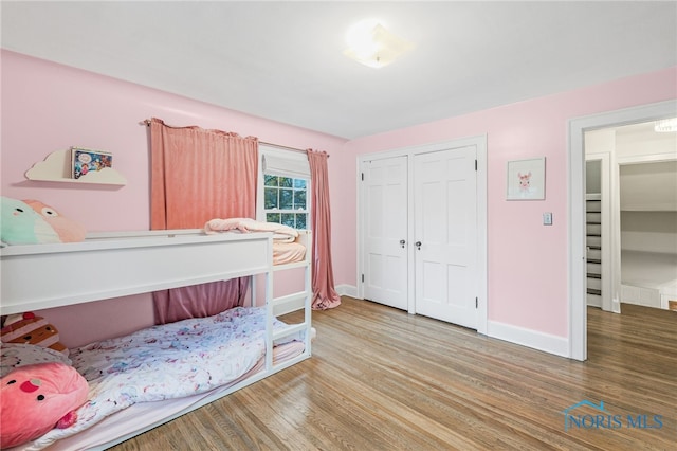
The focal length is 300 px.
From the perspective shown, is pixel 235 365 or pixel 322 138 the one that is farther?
pixel 322 138

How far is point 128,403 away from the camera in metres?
1.67

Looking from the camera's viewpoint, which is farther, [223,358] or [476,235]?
[476,235]

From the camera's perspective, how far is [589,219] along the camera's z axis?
13.5 feet

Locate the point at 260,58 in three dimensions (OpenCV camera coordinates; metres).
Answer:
(-0.54, -1.16, 2.06)

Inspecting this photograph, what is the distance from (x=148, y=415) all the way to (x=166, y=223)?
155 cm

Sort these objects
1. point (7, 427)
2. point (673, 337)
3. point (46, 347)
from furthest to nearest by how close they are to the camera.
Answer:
point (673, 337)
point (46, 347)
point (7, 427)

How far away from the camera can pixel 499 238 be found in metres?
2.98

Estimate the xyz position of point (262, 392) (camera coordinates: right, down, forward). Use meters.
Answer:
(-0.53, 1.17, 2.08)

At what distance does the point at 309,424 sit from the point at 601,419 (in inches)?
68.9

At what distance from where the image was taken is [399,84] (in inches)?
96.7

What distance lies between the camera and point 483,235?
3072 mm

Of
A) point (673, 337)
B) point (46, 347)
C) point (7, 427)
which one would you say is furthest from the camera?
point (673, 337)

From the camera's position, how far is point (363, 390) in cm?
209

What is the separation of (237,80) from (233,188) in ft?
3.59

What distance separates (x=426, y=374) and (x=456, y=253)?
4.79 ft

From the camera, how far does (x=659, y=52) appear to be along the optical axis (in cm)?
195

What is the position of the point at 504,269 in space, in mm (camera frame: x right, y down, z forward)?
(1659, 440, 2961)

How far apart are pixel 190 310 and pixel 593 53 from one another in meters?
3.81

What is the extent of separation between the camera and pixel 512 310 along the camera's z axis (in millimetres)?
2898

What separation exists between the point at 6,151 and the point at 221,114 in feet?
5.31

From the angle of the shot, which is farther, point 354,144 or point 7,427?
point 354,144

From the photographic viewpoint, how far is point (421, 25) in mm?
1692
